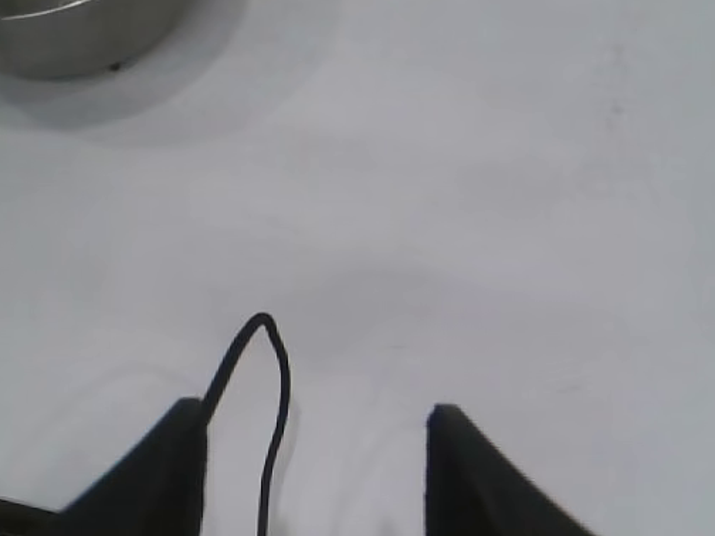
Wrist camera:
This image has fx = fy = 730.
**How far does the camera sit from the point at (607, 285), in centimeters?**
31.9 cm from the camera.

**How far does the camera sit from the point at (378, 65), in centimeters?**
36.2 cm from the camera.

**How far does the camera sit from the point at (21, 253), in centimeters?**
30.7 cm from the camera.

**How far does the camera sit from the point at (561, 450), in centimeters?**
28.9 cm from the camera.

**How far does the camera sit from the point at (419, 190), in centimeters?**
33.3 cm from the camera.

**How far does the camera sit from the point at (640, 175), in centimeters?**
34.4 cm from the camera.

